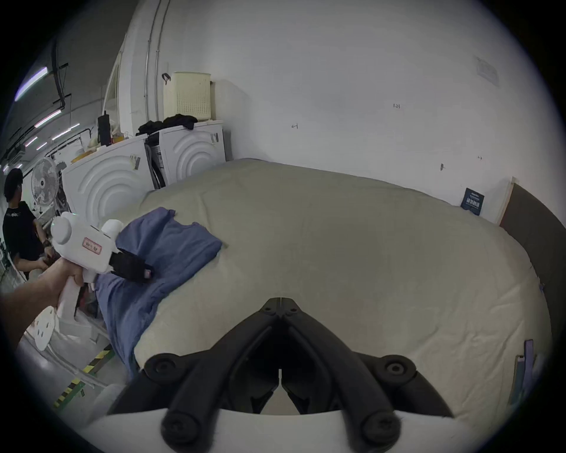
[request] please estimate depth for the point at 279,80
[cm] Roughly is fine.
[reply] 87
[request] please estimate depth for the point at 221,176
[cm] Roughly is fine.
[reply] 84
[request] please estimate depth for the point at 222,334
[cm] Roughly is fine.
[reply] 20
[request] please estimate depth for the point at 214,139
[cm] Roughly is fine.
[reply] 113
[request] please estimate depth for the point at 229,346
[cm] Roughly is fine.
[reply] 6
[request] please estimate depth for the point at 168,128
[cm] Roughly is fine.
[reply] 76
